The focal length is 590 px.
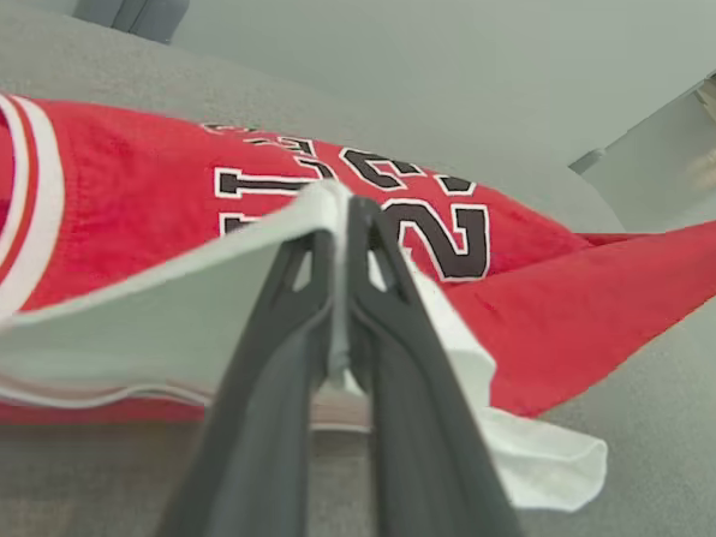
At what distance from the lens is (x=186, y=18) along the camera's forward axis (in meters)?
0.636

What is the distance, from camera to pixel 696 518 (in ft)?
1.562

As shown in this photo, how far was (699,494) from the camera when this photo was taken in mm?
497

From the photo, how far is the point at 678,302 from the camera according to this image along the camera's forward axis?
0.322 meters

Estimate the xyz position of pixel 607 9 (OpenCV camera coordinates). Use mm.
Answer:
(365, -378, 832)

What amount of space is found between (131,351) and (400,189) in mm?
196

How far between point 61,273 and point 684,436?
1.690ft

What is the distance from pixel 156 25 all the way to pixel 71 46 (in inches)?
14.34

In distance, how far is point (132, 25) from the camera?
62.1 centimetres

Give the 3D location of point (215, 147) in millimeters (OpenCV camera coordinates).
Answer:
(-63, -53, 252)

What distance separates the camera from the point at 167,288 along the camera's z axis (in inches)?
4.72

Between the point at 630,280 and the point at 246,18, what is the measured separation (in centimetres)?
53.3

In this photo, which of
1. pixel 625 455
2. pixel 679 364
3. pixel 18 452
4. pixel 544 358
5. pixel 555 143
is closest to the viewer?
pixel 18 452

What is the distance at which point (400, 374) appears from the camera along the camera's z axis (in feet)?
0.257

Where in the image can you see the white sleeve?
[225, 318]

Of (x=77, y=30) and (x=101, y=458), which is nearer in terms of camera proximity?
(x=101, y=458)

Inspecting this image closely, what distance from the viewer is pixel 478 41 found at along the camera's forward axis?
81.9 centimetres

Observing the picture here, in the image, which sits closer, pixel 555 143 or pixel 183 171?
pixel 183 171
